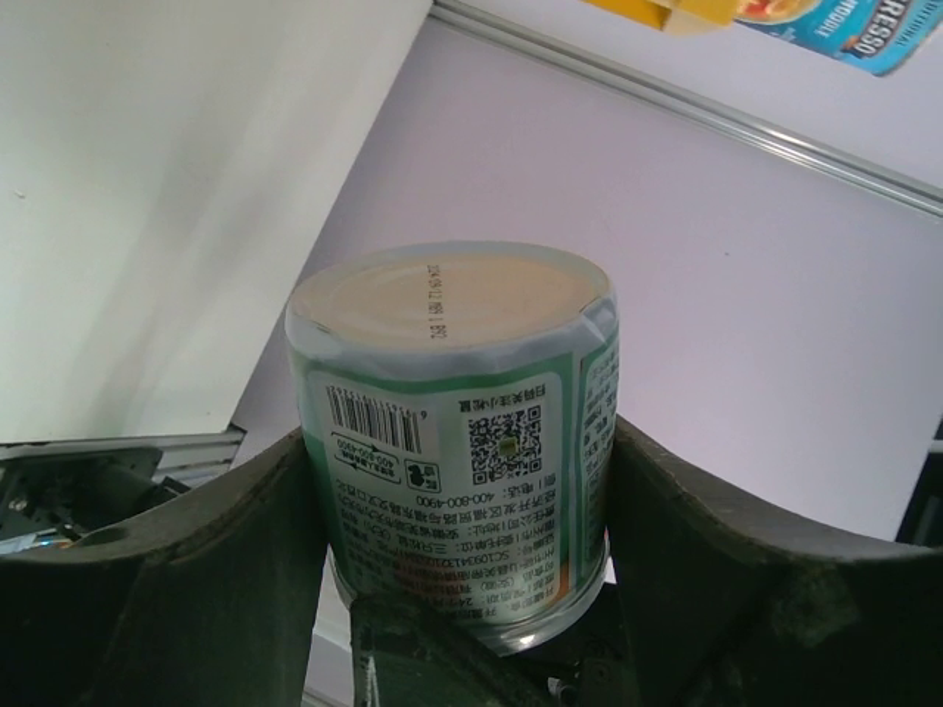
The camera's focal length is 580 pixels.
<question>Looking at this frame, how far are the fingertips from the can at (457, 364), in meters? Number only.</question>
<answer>0.064</answer>
